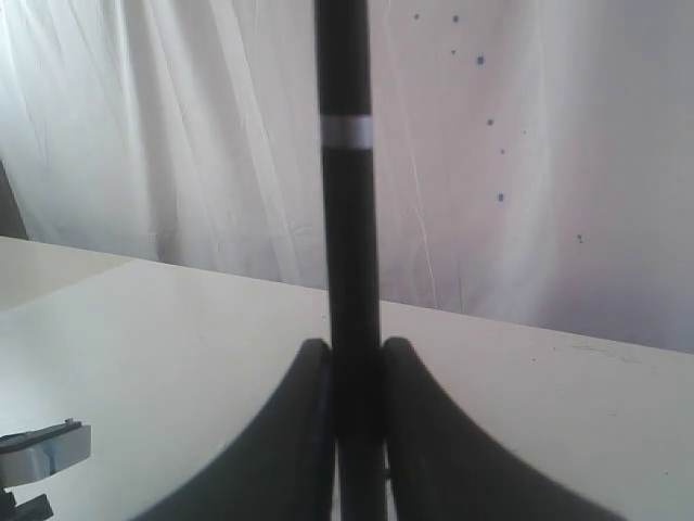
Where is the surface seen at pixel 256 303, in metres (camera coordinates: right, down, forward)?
(-0.153, 0.114, 0.919)

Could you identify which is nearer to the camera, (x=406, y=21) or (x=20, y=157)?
(x=406, y=21)

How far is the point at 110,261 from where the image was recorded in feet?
4.399

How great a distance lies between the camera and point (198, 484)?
6.9 centimetres

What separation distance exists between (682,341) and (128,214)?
132.0 centimetres

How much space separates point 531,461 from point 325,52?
1.537 feet

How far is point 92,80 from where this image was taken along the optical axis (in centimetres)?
135.4

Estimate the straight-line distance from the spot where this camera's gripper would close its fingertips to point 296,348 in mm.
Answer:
629

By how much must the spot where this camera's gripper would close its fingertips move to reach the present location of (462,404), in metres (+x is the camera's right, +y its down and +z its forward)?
(0.120, 0.140, 0.439)

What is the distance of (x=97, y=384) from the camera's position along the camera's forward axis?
723 mm

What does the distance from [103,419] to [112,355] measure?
183mm

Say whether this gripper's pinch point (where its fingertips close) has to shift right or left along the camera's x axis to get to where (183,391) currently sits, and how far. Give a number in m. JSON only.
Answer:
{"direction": "left", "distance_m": 0.203}

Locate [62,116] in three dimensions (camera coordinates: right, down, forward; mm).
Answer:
(-806, -343, 1535)

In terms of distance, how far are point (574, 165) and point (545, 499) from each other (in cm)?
64.9

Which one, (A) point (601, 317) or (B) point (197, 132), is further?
(B) point (197, 132)

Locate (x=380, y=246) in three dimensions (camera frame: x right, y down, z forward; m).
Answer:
(0.059, 0.017, 0.914)

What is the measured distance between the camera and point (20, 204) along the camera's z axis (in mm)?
2061

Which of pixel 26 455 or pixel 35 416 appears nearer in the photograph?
pixel 26 455

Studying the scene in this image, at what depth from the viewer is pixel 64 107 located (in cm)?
150.4

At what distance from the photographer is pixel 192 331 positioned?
84.4cm

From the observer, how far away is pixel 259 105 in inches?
39.16

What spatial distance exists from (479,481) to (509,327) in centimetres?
67.7

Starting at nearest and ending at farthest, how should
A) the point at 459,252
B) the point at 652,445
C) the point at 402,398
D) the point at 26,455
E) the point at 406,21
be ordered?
the point at 402,398 < the point at 26,455 < the point at 652,445 < the point at 406,21 < the point at 459,252

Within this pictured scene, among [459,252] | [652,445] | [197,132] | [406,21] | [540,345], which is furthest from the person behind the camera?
[197,132]

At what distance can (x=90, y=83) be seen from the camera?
4.473 feet

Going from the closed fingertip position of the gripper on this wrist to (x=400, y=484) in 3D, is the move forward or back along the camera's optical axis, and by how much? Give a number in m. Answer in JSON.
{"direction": "back", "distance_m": 0.030}

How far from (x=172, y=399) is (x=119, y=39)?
902 mm
